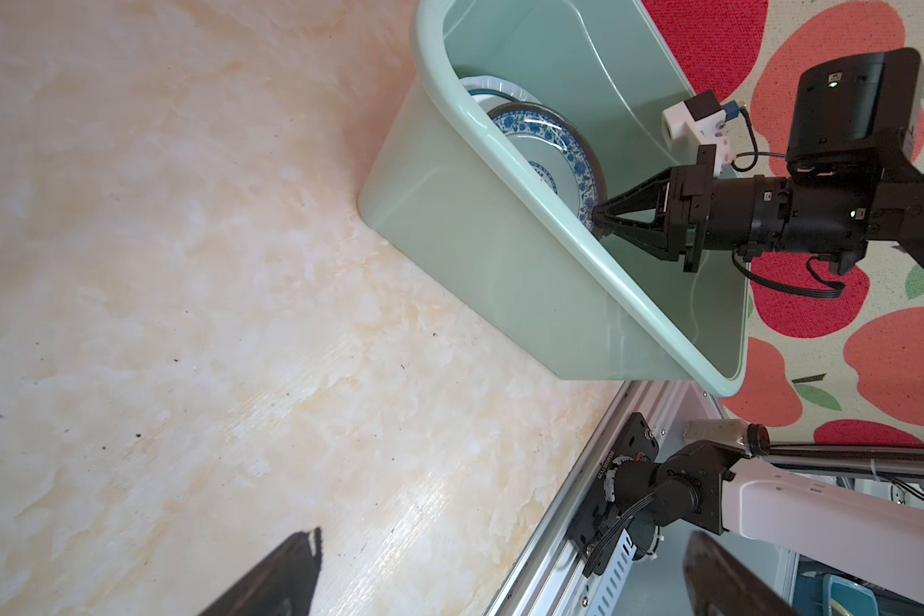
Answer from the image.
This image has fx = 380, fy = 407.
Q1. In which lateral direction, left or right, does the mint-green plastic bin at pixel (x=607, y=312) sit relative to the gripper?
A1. Right.

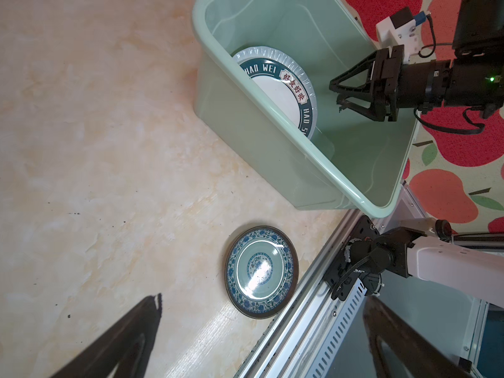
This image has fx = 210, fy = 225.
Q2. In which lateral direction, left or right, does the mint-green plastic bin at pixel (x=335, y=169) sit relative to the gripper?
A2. Right.

